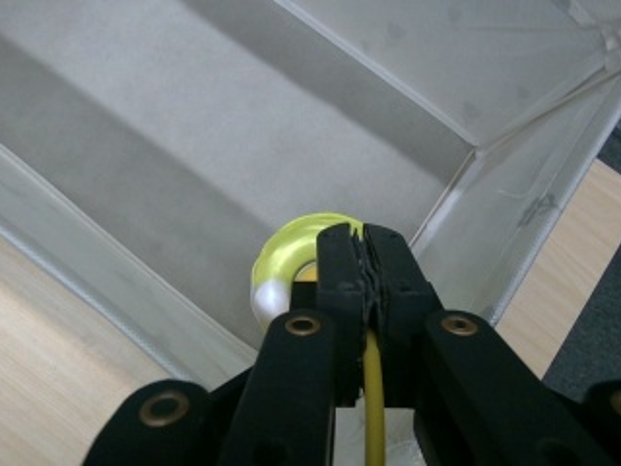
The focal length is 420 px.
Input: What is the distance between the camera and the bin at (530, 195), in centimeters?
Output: around 22.0 centimeters
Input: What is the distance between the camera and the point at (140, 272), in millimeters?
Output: around 351 millimeters
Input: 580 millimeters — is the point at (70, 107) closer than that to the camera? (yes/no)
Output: yes
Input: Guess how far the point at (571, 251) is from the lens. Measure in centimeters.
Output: around 38.6 centimeters
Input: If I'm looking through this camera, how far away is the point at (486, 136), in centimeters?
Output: around 37.1 centimeters
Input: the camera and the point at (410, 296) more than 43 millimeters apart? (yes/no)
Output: yes
